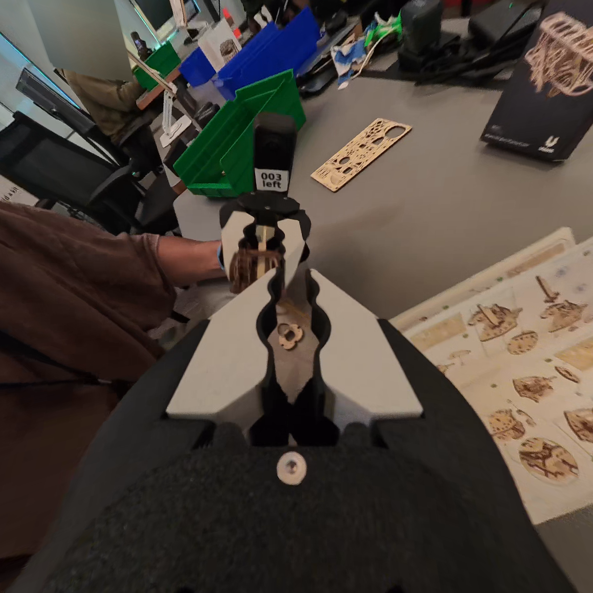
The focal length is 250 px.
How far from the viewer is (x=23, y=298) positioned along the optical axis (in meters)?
0.294

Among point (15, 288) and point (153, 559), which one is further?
point (15, 288)

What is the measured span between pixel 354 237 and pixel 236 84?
0.645 metres

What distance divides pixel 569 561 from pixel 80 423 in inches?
16.81

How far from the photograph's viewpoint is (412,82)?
0.485 meters

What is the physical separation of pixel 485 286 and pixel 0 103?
19.465 ft

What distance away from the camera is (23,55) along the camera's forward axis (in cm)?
325.0

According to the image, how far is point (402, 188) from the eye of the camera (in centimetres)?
36.8

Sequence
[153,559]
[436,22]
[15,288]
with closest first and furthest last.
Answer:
[153,559]
[15,288]
[436,22]

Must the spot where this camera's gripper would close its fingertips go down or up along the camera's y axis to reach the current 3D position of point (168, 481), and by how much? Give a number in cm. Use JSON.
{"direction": "down", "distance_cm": 5.1}

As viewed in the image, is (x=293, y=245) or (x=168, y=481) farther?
(x=293, y=245)

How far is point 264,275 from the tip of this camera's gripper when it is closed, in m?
0.033

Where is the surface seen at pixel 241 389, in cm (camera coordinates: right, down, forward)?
(-1.5, 2.6, 6.9)

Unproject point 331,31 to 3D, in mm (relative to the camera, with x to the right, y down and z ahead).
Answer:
(103, -781, 733)

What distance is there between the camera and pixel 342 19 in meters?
0.713

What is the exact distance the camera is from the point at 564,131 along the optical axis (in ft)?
0.841

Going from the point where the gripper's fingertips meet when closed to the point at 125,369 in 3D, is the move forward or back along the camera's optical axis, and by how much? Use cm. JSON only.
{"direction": "forward", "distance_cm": 20.1}

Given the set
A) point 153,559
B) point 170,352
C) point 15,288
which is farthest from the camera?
point 15,288

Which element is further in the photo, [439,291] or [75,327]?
[75,327]

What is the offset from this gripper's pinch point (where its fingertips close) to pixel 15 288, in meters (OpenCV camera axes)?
(-0.327, 0.005, 0.138)

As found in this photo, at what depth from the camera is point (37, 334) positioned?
0.962 feet

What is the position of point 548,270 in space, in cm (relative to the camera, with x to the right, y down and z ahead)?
(17.6, -1.8, 17.4)

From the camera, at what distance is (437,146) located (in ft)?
1.230

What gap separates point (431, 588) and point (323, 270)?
336mm

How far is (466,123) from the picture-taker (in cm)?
37.1

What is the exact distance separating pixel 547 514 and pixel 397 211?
32.6cm

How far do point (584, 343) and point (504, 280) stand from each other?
8.0 centimetres
